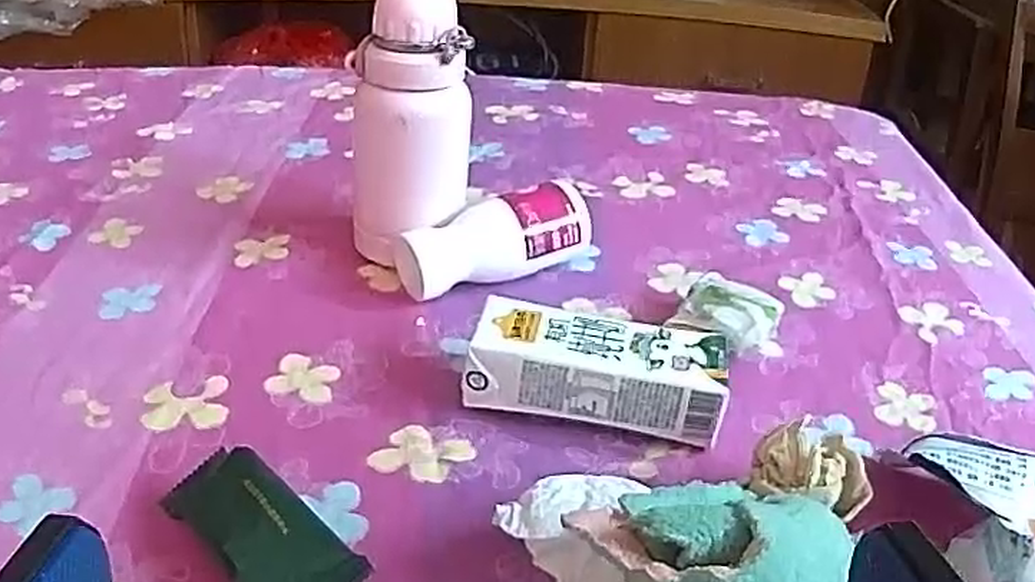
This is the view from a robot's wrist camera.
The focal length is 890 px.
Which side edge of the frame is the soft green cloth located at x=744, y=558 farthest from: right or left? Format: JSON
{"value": "left"}
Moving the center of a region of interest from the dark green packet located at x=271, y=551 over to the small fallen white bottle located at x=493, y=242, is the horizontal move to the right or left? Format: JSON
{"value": "right"}
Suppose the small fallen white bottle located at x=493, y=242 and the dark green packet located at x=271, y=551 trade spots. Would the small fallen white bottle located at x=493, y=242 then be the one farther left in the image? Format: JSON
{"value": "yes"}
